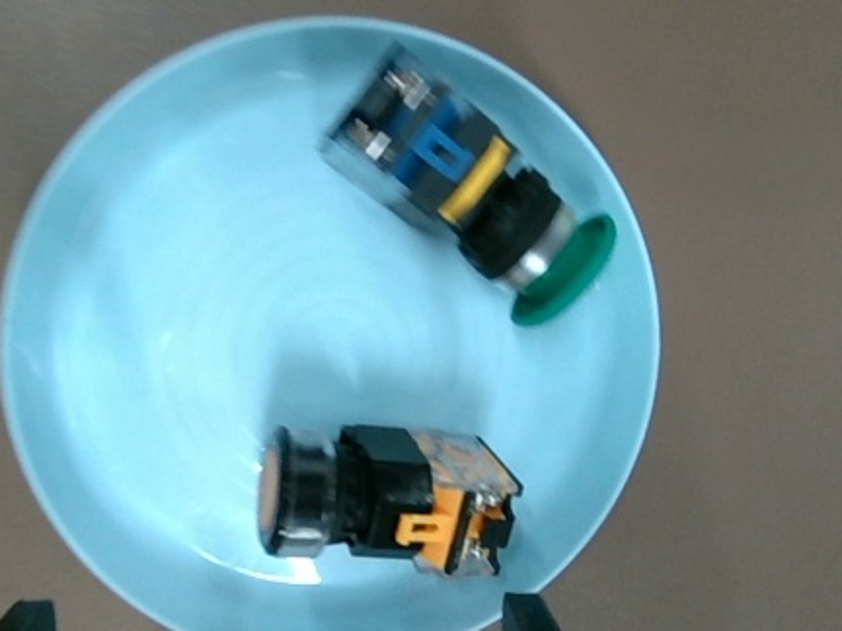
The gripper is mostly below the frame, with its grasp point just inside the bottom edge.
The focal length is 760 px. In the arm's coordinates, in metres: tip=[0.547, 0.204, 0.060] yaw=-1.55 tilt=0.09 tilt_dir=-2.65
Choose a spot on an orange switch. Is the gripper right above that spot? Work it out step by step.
Orange switch: pixel (375, 491)
Where the gripper would land: (286, 546)
Gap right in the image ≈ 0.023 m
Gap up in the image ≈ 0.013 m
Image right, in the arm's axes = (cos(yaw), sin(yaw)) = (cos(-1.55), sin(-1.55)) = (0.021, -1.000)
Image up, in the arm's axes = (-sin(yaw), cos(yaw)) = (1.000, 0.021)
Move = gap right * image right + gap up * image up = 0.023 * (0.021, -1.000) + 0.013 * (1.000, 0.021) = (0.013, -0.023) m
Goal = tip + move = (0.547, 0.204) + (0.013, -0.023) = (0.560, 0.181) m
Distance to move = sqrt(0.013^2 + (-0.023)^2) = 0.026 m
Lined up (within 0.02 m)? 0.026 >= 0.02, so no
